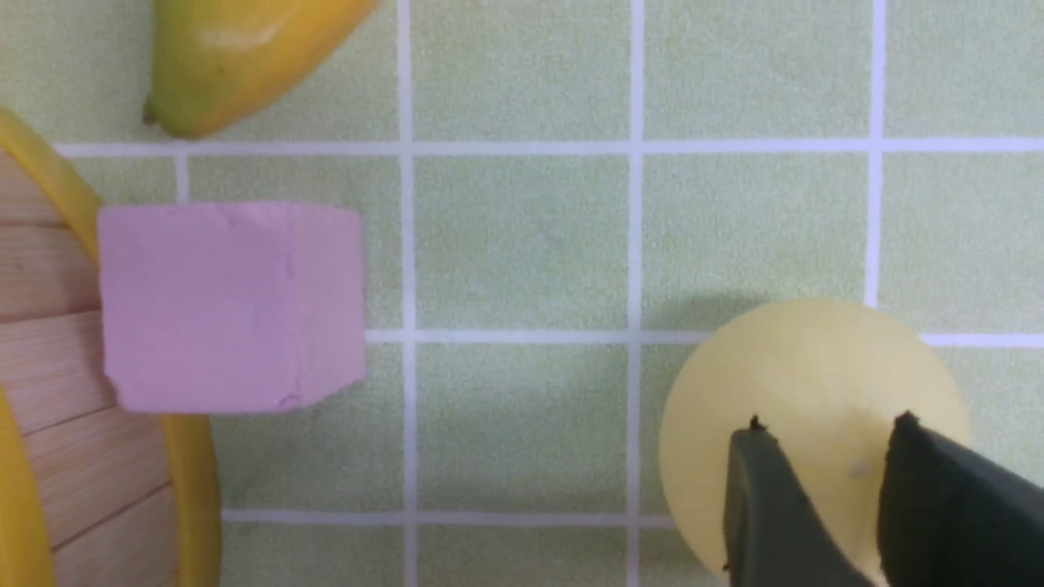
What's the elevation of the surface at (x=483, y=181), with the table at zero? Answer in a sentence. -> It's 0.000m up.
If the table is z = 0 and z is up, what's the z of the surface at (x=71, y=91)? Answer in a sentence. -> Its height is 0.000m.
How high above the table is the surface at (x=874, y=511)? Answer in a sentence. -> It's 0.029m up.
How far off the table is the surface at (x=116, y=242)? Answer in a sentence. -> Its height is 0.034m.
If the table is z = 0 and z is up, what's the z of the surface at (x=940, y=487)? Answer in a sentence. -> Its height is 0.048m.
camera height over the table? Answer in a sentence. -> It's 0.155m up.
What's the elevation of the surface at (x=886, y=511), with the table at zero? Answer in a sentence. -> Its height is 0.035m.
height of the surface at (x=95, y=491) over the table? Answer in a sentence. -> It's 0.041m up.
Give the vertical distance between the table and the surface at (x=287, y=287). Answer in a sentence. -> Its height is 0.036m.
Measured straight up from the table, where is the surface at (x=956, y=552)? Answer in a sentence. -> It's 0.054m up.
